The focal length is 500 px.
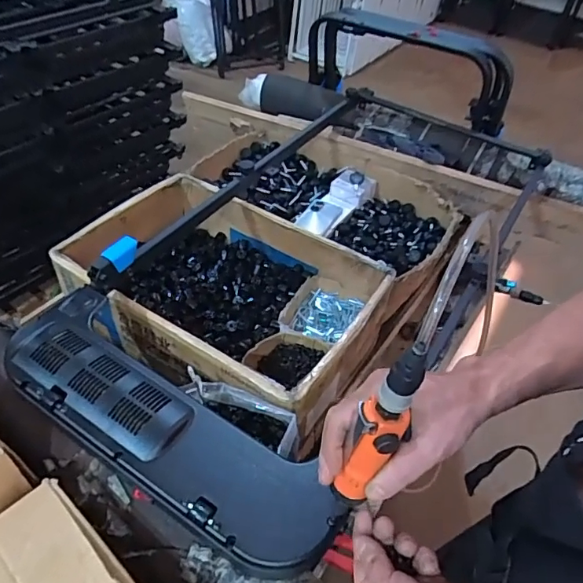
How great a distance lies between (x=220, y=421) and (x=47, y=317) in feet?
0.971

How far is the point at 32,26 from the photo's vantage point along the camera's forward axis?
1.621 metres

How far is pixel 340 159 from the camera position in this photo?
1281 millimetres

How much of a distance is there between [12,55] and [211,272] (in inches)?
36.01

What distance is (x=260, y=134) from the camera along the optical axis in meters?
1.325

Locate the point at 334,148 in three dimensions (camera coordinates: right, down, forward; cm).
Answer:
(10.6, -35.4, 124.1)

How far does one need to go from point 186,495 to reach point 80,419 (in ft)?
0.528

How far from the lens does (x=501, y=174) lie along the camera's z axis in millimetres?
1146

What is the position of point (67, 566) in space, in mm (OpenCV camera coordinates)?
(-212, 262, 478)

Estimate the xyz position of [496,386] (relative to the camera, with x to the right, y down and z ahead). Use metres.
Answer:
(0.176, 0.082, 0.431)

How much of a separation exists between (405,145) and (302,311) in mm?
497

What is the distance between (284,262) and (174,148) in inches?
47.63

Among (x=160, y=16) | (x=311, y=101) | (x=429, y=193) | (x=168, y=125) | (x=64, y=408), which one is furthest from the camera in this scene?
(x=168, y=125)

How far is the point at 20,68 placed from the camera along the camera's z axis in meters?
1.431

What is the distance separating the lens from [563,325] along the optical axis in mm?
460

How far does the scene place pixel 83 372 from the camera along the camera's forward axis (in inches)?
24.81

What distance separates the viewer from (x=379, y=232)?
1141 mm

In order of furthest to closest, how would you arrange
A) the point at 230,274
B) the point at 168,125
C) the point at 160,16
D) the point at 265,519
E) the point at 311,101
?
the point at 168,125 → the point at 160,16 → the point at 311,101 → the point at 230,274 → the point at 265,519

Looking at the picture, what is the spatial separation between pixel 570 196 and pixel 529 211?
10.1 cm

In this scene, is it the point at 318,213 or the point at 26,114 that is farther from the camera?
the point at 26,114

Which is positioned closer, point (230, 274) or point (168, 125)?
point (230, 274)

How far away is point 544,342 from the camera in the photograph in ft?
1.476
